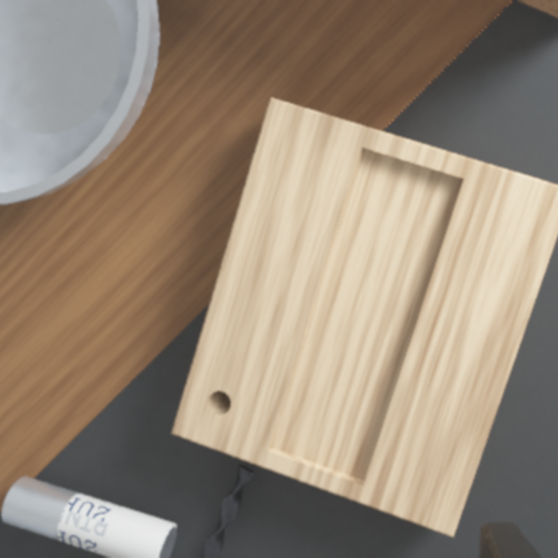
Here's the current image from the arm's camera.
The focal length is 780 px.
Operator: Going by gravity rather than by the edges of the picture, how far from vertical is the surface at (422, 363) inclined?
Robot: 90°
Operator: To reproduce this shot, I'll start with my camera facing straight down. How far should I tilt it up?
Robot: 15°
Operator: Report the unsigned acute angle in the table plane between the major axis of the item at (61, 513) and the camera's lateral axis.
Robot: 14°
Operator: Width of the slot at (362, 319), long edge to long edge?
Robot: 1.1 in
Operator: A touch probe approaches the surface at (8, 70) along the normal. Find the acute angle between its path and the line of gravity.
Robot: 0°
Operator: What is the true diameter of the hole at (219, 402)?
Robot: 0.3 in
